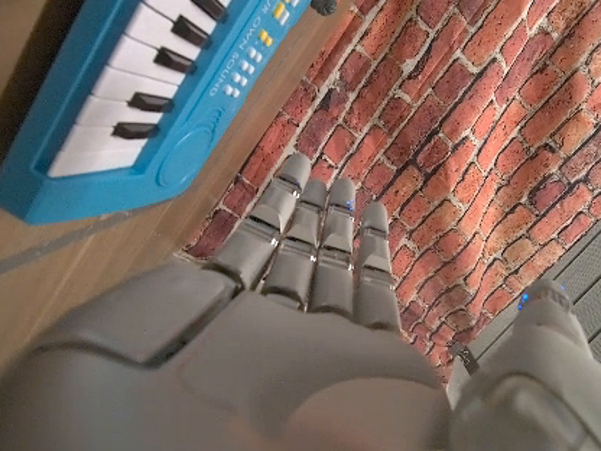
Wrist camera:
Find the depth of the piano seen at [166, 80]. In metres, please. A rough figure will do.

0.23 metres

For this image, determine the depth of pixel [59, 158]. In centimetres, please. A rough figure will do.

20 centimetres

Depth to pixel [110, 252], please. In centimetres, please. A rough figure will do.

47 centimetres

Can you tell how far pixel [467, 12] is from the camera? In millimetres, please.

704 millimetres

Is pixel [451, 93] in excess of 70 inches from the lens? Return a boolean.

false

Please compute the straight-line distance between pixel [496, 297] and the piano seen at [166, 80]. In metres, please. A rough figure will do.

1.05 metres

